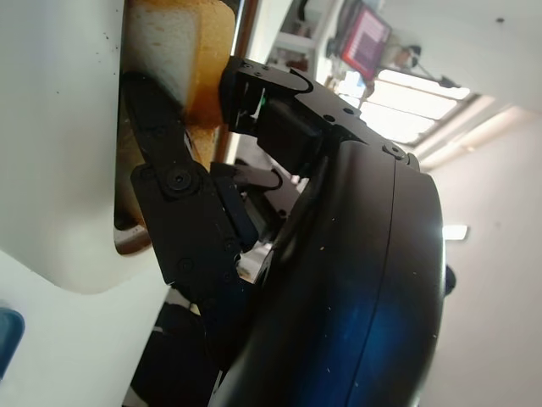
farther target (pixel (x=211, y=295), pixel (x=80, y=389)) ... pixel (x=80, y=389)
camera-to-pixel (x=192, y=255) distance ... 7.1 centimetres
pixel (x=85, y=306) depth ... 32.1 centimetres
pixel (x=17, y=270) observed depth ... 21.6 centimetres
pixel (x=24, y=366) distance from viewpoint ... 26.1 centimetres
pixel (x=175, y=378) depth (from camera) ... 70.0 centimetres
